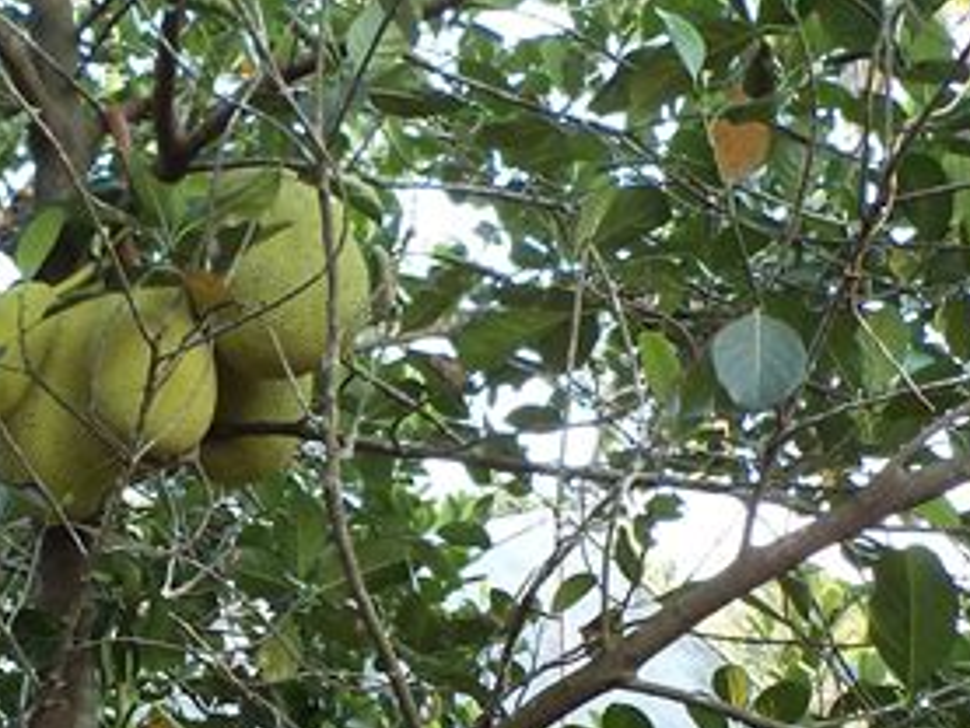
3D dist the jackfruit fruit at column 61, row 414 to the cluster of jackfruit at column 159, row 362 (metres): 0.33
distance camera to the jackfruit fruit at column 61, row 414 (metres): 4.15
object length the jackfruit fruit at column 61, row 414 (metres): 0.33
